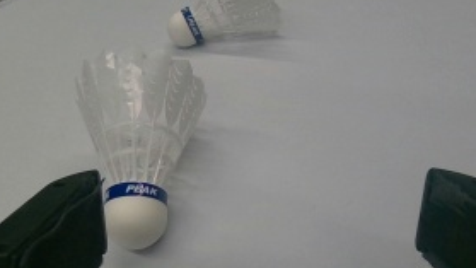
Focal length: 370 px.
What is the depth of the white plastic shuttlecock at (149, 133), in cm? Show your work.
Real size ≈ 7.0 cm
Endpoints: (130, 50), (167, 209)
Size in the image = √((167 - 130)² + (209 - 50)²) = 163 px
Depth = focal length × real size / size in the image = 370 × 7.0 / 163 = 15.9 cm
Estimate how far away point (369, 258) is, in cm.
14.5
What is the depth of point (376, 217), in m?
0.158
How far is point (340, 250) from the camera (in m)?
0.149
